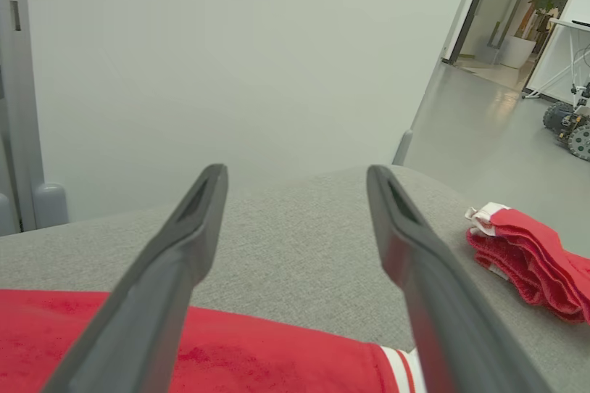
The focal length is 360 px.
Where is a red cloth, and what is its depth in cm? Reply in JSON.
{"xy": [567, 283], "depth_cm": 29.3}
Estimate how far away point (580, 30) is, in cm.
294.0
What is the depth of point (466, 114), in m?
2.45
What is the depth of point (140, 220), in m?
0.33
